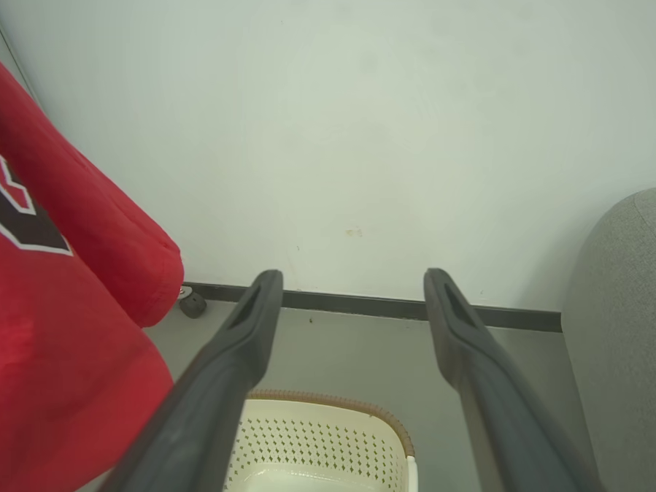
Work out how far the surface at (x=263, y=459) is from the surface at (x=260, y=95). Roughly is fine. The Euclidean distance from the surface at (x=263, y=459) to the surface at (x=260, y=95) measures 22 inches.
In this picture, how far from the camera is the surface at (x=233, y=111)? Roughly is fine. The distance between the lens and the surface at (x=233, y=111) is 26 inches.
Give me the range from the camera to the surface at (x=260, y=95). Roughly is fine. The surface at (x=260, y=95) is at a depth of 24 inches.
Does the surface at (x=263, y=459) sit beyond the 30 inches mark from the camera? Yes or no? no
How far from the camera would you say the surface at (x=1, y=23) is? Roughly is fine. Seen from the camera, the surface at (x=1, y=23) lies at a depth of 29 inches.
